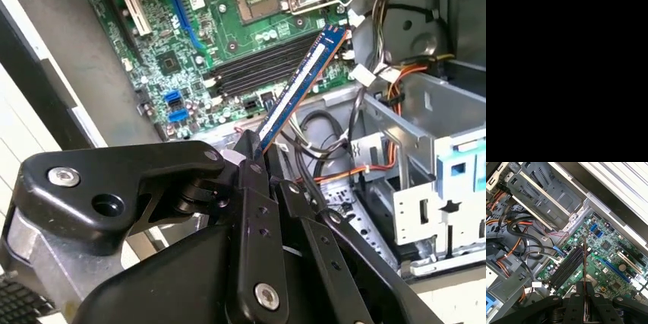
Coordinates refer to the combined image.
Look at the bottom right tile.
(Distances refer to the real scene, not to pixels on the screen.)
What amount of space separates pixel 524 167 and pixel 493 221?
0.443 ft

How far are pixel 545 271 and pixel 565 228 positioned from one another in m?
0.197

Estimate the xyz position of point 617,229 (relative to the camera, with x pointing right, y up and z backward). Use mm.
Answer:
(131, 36, -340)

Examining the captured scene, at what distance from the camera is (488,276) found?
231mm

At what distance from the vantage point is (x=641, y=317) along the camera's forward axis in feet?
0.291

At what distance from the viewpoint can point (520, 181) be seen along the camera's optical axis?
0.802 feet

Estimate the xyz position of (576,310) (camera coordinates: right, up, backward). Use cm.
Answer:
(0.7, -4.6, -8.9)

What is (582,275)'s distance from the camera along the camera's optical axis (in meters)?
0.366

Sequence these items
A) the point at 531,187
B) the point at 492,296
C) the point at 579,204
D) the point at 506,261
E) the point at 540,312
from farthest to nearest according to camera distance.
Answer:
1. the point at 579,204
2. the point at 506,261
3. the point at 531,187
4. the point at 492,296
5. the point at 540,312

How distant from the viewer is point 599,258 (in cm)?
36.0

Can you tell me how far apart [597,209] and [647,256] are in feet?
0.621

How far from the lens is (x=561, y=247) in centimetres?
36.6

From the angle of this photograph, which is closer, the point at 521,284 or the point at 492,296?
the point at 492,296

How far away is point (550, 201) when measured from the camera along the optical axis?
372mm

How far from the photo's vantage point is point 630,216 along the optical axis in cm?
19.5

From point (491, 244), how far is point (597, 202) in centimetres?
26.8

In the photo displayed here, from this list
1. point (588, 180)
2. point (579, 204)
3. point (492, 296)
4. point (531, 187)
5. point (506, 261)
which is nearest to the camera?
point (588, 180)

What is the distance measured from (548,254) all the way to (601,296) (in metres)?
0.213

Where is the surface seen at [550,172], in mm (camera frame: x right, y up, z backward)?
(-39, 163, -311)

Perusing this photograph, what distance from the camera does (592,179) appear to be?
7.66 inches

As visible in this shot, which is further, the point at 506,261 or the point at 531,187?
the point at 506,261

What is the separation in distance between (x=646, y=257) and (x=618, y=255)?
8.2 cm

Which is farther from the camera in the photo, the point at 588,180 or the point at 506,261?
the point at 506,261
